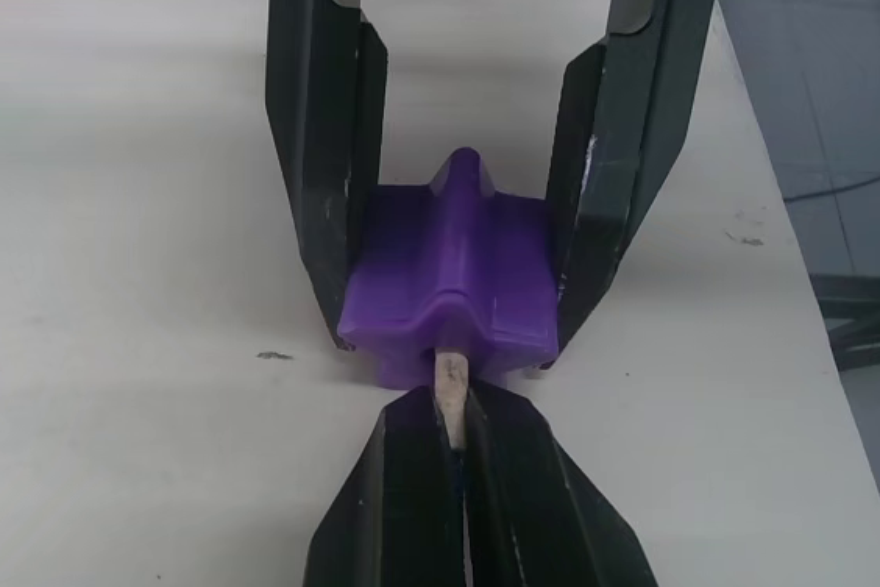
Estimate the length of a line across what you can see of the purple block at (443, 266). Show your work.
True span: about 3.2 cm
Opposite edges: (348, 279), (551, 253)
Apparent span = sqrt((551 - 348)^2 + (279 - 253)^2) = 205 px
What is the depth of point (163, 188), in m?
0.13
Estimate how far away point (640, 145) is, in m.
0.08
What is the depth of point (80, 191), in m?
0.13
